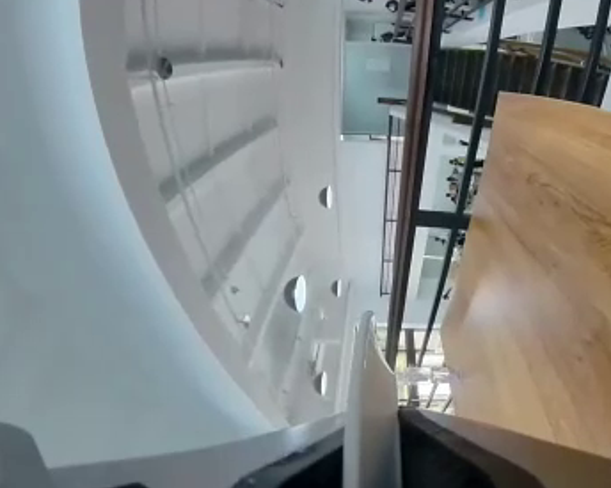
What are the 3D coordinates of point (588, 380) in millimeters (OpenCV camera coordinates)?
(372, 184, 202)

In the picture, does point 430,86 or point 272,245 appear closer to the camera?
point 430,86

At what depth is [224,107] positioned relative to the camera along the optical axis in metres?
3.936

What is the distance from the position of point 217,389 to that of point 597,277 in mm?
2550

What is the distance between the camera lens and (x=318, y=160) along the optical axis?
5402mm

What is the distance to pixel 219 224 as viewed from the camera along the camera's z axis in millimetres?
3967

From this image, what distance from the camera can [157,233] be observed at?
1.298 meters

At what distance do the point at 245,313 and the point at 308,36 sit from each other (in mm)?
4771

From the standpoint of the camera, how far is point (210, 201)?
376.2cm

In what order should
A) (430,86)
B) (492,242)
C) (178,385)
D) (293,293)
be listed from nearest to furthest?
(492,242), (430,86), (178,385), (293,293)

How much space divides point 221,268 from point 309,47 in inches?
159.33

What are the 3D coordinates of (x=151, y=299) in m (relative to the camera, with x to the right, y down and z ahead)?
(-0.882, 0.285, 1.518)

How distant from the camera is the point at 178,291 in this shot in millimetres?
1442

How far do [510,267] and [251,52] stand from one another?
5012 mm

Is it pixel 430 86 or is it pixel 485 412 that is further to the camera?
pixel 430 86

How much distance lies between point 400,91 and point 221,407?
5923 mm

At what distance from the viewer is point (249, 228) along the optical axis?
15.175ft

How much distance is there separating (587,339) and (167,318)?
1.864 metres

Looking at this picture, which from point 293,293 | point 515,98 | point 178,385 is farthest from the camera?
point 293,293

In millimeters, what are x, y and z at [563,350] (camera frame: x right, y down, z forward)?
(391, 163, 269)

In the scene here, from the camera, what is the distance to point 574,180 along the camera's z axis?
28.2cm

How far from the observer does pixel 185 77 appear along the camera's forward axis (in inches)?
117.39

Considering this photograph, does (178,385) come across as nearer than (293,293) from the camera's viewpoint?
Yes
